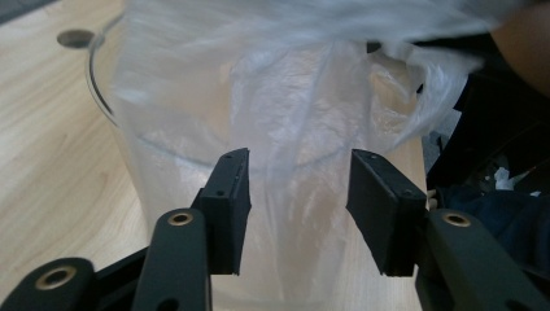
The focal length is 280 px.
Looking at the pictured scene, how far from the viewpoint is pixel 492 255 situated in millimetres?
56

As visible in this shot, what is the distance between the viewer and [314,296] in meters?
0.251

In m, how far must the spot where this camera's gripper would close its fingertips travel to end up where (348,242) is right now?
0.205

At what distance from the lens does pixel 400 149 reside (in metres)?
0.404

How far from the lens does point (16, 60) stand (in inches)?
13.36

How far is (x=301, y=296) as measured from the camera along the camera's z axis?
249 millimetres

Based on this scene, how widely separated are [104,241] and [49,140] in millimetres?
130

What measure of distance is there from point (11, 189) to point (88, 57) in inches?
7.83

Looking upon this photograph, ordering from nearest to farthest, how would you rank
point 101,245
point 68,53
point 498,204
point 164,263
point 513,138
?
1. point 164,263
2. point 101,245
3. point 498,204
4. point 68,53
5. point 513,138

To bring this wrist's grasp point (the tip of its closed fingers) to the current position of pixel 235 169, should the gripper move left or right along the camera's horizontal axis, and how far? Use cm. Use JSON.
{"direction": "left", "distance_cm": 2.2}

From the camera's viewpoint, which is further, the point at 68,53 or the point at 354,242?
the point at 68,53

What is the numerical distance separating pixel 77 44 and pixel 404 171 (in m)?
0.477

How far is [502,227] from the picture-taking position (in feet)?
0.995

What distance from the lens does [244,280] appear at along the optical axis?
0.243 metres

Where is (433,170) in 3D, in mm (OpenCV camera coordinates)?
(315, 29, 555)

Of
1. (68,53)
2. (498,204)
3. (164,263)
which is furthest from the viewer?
(68,53)

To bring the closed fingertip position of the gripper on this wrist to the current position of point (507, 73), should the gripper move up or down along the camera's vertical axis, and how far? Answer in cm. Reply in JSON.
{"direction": "up", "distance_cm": 12.1}

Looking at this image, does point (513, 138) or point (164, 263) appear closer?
point (164, 263)

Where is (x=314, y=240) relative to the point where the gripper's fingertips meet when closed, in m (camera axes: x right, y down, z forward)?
(0.028, 0.072, 0.151)

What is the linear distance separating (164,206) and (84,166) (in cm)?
9.5

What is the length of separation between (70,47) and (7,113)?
132 millimetres

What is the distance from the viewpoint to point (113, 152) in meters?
0.292

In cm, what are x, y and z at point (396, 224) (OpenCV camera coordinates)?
(3.2, 1.8, 7.3)

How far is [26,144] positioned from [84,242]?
128 mm

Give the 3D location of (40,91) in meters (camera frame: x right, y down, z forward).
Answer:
(-0.267, -0.074, 0.319)

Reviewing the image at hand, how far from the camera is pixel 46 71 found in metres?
0.338

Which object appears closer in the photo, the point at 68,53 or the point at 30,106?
the point at 30,106
